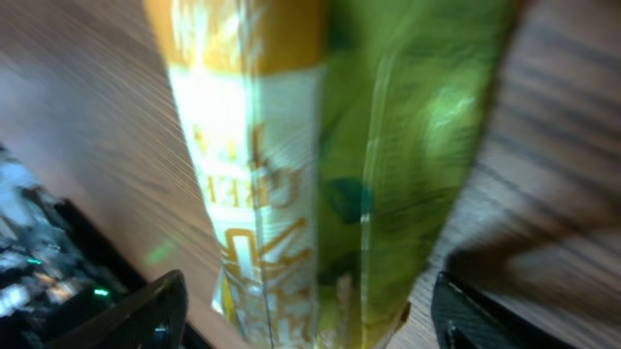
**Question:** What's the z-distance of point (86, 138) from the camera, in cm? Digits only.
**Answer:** 24.7

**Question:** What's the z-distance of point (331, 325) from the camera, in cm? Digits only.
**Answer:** 8.5

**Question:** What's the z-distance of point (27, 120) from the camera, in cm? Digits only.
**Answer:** 33.3

